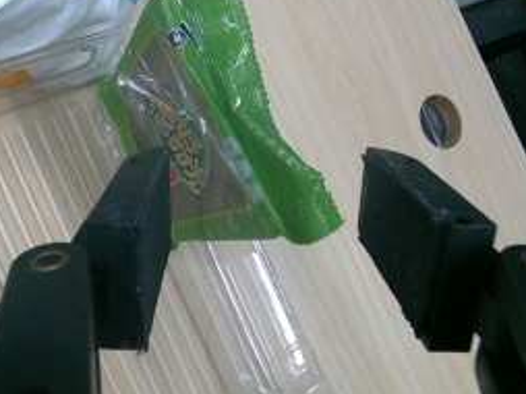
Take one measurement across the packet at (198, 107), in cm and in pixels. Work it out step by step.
Real span ≈ 10.5 cm
Edges: (151, 0), (256, 237)
Span in pixels = √((256 − 151)² + (237 − 0)²) = 259 px
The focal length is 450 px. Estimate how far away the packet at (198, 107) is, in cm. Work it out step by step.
Depth = focal length × real span ÷ span in pixels = 450 × 10.5 ÷ 259 = 18.2 cm
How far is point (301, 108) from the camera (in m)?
0.348
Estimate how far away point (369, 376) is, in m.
0.333
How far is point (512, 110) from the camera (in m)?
1.327
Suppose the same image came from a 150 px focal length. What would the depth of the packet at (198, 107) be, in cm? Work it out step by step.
Depth = focal length × real span ÷ span in pixels = 150 × 10.5 ÷ 259 = 6.1 cm
